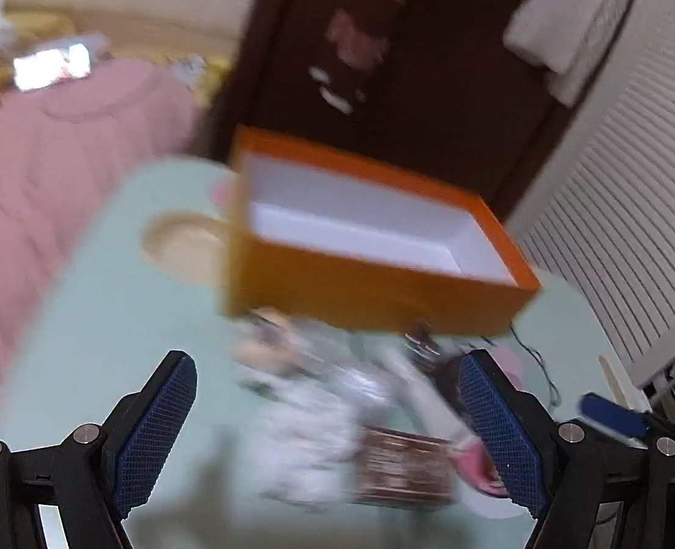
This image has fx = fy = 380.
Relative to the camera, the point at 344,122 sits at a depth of 0.799 meters.
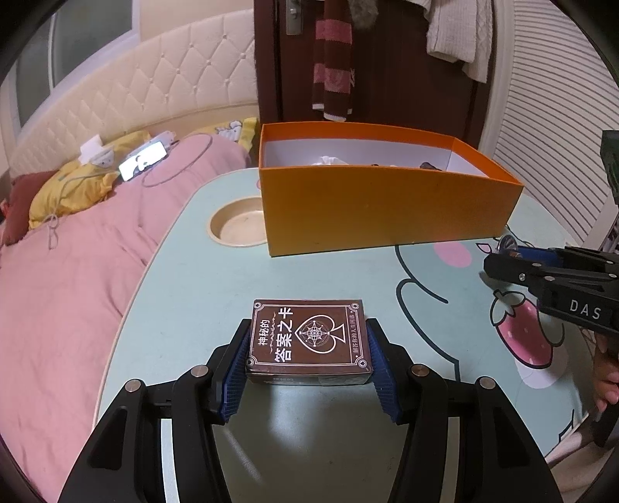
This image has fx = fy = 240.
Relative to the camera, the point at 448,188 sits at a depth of 0.139 meters.
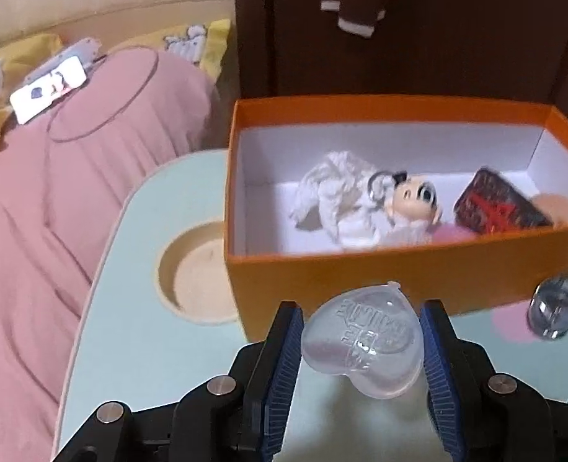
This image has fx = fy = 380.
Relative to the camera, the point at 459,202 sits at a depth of 0.221 meters.
